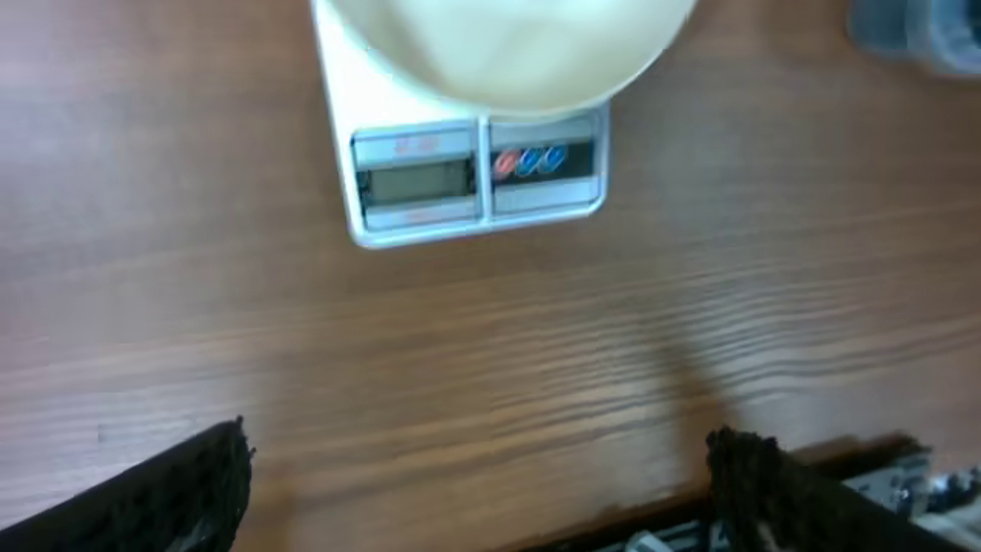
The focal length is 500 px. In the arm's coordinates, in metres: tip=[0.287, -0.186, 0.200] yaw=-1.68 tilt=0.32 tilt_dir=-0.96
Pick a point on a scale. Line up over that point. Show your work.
Scale: at (451, 174)
Where the gripper would land: (402, 246)
Gap right in the image ≈ 0.025 m
Gap up in the image ≈ 0.043 m
Image right, in the arm's axes = (cos(yaw), sin(yaw)) = (cos(-1.68), sin(-1.68)) = (-0.109, -0.994)
Image up, in the arm's axes = (-sin(yaw), cos(yaw)) = (0.994, -0.109)
Move = gap right · image right + gap up · image up = 0.025 · (-0.109, -0.994) + 0.043 · (0.994, -0.109) = (0.040, -0.030) m
Target = tip + move = (0.287, -0.186) + (0.040, -0.030) = (0.327, -0.216) m
Length of the move = √(0.040² + (-0.030)²) = 0.050 m
Lined up already (within 0.02 m)? 0.050 ≥ 0.02, so no
